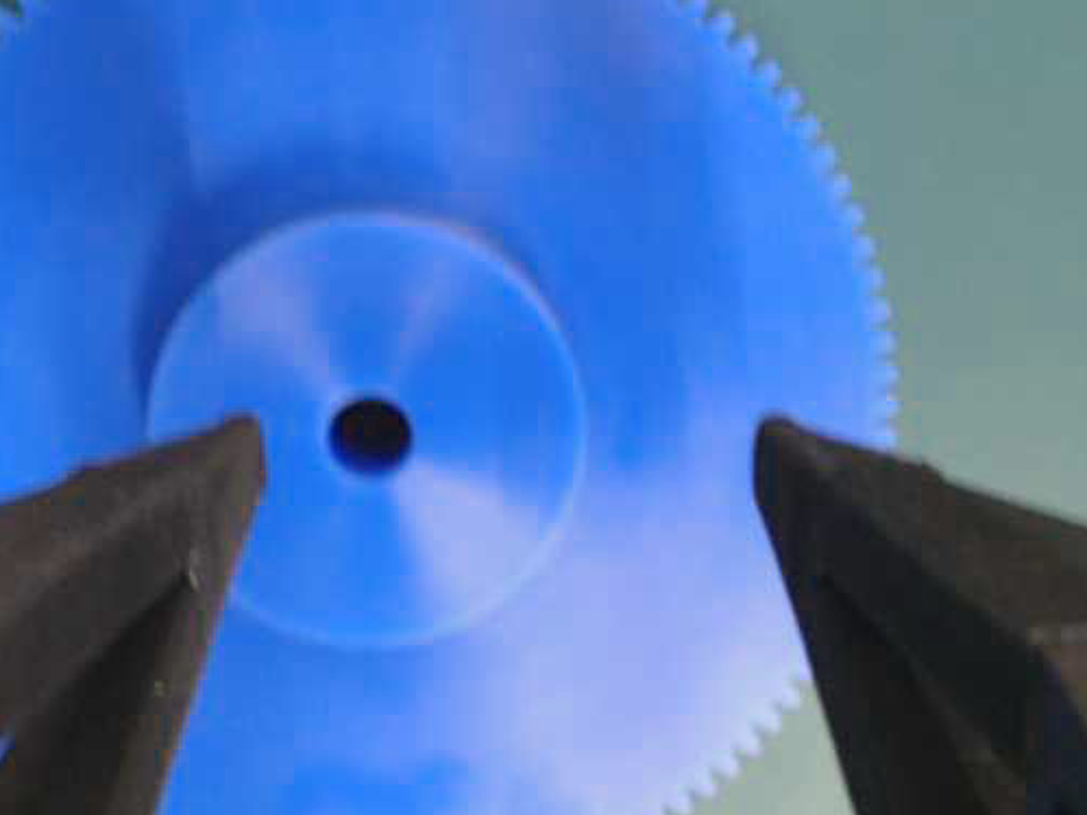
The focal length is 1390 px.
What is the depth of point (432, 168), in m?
0.183
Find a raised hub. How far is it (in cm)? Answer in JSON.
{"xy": [367, 434], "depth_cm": 19.2}
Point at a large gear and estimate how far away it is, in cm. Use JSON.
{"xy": [532, 205], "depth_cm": 18.6}
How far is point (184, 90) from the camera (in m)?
0.179
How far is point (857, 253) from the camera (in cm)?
19.2
